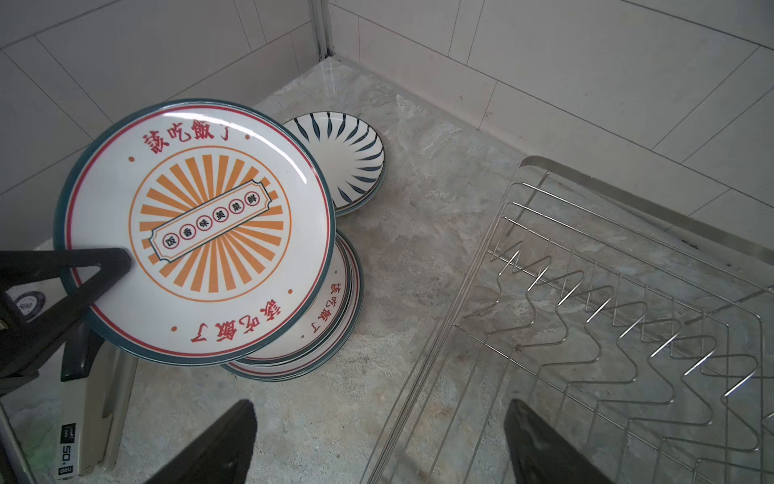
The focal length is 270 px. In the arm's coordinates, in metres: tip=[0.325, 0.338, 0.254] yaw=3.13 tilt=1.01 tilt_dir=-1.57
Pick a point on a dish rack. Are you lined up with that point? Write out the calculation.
Dish rack: at (598, 323)
Where the gripper would land if lowered vertically: (374, 429)
Error right in the image: about 0.285 m
Error up in the image: about 0.104 m
Image right, in the arm's axes = (cos(yaw), sin(yaw)) = (cos(3.13), sin(3.13)) = (-1.000, 0.012)
Image up, in the arm's axes = (-sin(yaw), cos(yaw)) = (-0.012, -1.000)
Move = error right * image right + error up * image up = 0.285 * (-1.000, 0.012) + 0.104 * (-0.012, -1.000) = (-0.286, -0.101) m
Target = tip + move = (0.325, 0.338) + (-0.286, -0.101) = (0.039, 0.237) m
Distance to move = sqrt((-0.286)^2 + (-0.101)^2) = 0.303 m
Lined up (within 0.02 m)? 0.303 >= 0.02, so no
